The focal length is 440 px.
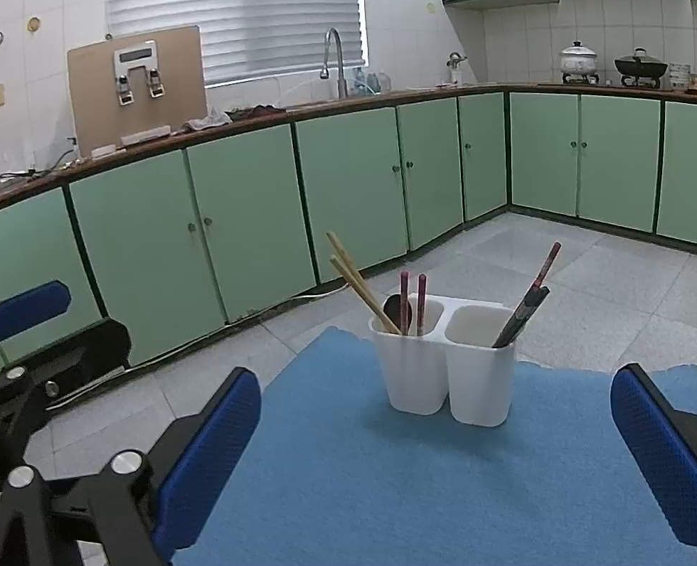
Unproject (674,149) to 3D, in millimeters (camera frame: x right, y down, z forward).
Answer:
(1510, -614, 1559)

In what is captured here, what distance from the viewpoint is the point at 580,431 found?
408mm

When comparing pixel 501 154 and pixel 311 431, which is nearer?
pixel 311 431

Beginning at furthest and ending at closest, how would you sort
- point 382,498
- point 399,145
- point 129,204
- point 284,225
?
point 399,145 > point 284,225 > point 129,204 > point 382,498

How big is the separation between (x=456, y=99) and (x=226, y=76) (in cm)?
115.6

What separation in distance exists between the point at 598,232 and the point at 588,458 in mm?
2097

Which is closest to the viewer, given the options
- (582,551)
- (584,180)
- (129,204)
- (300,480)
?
(582,551)

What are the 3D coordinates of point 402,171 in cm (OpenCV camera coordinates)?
(23.7, -50.7, 192.9)

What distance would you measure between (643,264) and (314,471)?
6.208ft

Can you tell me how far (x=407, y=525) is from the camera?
1.174ft

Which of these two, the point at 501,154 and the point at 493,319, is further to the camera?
the point at 501,154

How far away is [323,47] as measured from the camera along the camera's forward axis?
211.1cm

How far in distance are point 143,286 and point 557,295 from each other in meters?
1.572

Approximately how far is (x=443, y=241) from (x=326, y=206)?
2.610 feet

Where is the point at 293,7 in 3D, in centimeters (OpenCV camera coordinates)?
(-35.1, -140.4, 194.1)

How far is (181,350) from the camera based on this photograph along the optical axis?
1596 mm

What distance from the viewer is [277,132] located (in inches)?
61.30

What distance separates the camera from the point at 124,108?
138.7 cm

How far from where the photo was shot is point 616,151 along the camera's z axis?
1830 millimetres

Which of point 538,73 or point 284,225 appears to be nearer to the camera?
point 284,225

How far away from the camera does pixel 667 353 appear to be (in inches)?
44.67

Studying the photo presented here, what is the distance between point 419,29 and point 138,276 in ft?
7.211

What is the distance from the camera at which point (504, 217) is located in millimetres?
2504
